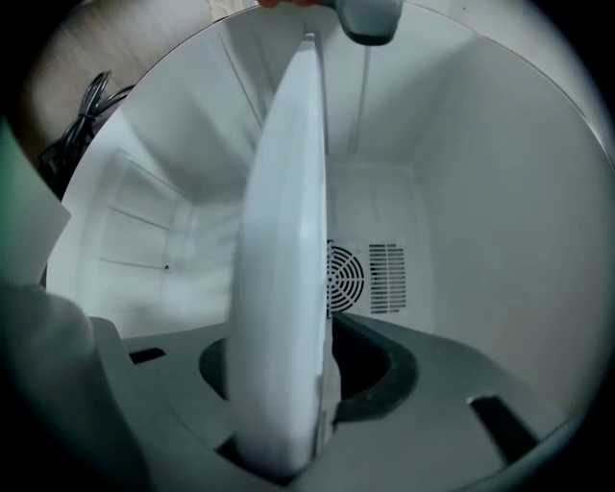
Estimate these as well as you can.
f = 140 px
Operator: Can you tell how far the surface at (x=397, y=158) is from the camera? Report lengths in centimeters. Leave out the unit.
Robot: 17.0
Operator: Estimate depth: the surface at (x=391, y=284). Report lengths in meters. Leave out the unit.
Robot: 0.158
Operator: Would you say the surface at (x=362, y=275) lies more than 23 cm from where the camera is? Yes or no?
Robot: no
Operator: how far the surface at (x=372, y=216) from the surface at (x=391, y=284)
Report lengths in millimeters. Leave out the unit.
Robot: 90
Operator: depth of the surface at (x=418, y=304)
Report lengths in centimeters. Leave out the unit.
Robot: 14.7
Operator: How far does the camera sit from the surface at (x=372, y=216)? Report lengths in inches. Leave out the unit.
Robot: 7.2
